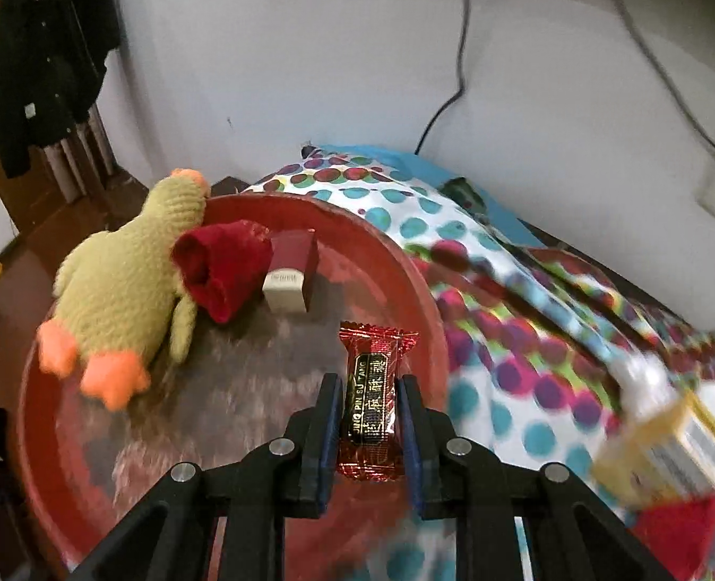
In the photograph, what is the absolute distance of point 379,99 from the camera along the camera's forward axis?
34.6cm

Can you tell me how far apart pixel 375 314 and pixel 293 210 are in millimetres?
121

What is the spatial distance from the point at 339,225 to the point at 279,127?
0.343 metres

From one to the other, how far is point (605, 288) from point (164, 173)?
4.608 ft

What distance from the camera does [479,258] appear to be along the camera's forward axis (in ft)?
0.790

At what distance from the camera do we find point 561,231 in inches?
11.50

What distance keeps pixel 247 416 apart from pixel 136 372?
0.257 feet

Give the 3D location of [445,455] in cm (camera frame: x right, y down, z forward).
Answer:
(2.2, 4.2, 7.3)

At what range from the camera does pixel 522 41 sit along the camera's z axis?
0.659 feet

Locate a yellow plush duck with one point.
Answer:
(121, 286)

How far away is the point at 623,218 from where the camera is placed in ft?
0.763

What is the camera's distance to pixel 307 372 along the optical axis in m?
0.207

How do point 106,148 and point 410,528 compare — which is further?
point 106,148

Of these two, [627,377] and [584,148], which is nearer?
[627,377]

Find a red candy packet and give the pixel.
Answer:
(373,403)

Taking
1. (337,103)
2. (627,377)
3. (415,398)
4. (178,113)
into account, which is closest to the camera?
(415,398)

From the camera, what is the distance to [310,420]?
0.091 metres

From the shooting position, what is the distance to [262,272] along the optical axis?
234 millimetres

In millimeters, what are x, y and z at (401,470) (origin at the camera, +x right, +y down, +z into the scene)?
(15, 62, 100)

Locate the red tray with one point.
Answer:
(52, 472)
